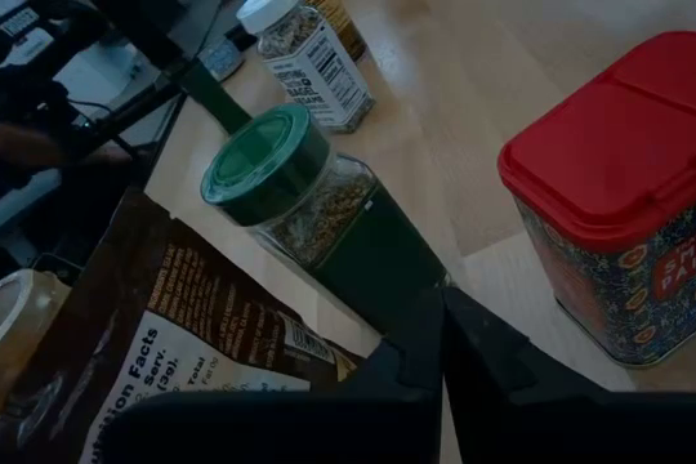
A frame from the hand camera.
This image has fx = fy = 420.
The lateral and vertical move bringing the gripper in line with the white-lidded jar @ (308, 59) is 7.6 centimetres left and 6.6 centimetres up.
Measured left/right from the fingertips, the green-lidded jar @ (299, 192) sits 4.2 centimetres left.
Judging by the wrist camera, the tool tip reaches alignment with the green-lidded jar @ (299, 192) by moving up.
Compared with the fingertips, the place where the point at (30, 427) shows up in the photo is lower.
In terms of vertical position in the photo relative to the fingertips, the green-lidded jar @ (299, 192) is further up.
